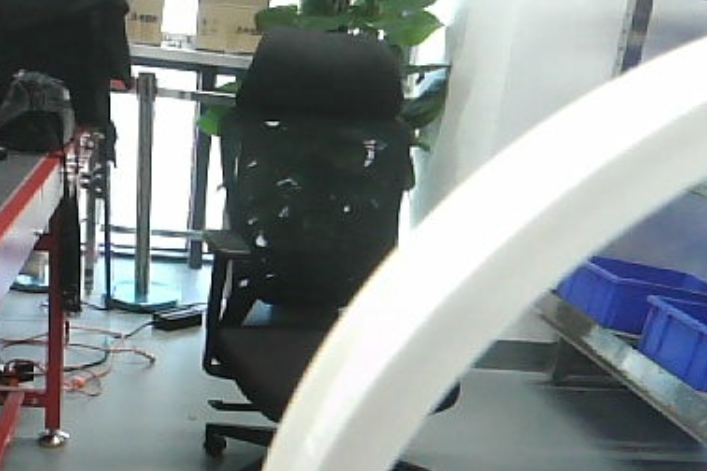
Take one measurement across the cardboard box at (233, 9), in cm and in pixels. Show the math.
Physical size ≈ 19.4 cm
Opposite edges: (200, 6), (257, 12)
Size in pixels = √((257 − 200)² + (12 − 6)²) = 57 px
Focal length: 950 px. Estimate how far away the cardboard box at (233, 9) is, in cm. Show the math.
Distance from the camera = focal length × physical size / size in pixels = 950 × 19.4 / 57 = 323.3 cm
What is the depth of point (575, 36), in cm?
281.2
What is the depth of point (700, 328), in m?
2.260
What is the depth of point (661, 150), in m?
0.080
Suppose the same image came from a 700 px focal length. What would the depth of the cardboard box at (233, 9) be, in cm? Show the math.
Distance from the camera = focal length × physical size / size in pixels = 700 × 19.4 / 57 = 238.2 cm
